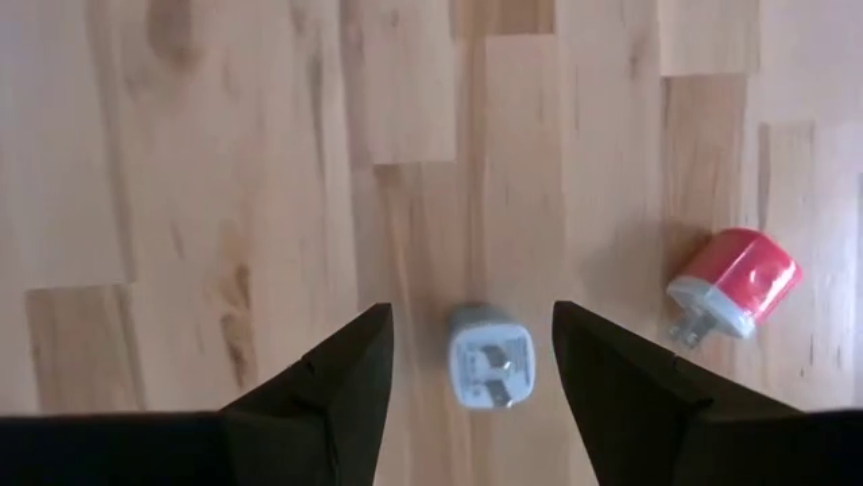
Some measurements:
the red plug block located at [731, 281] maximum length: 0.052 m
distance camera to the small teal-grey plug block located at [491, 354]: 0.152 m
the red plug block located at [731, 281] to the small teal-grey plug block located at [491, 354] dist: 0.095 m
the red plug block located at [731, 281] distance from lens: 0.162 m
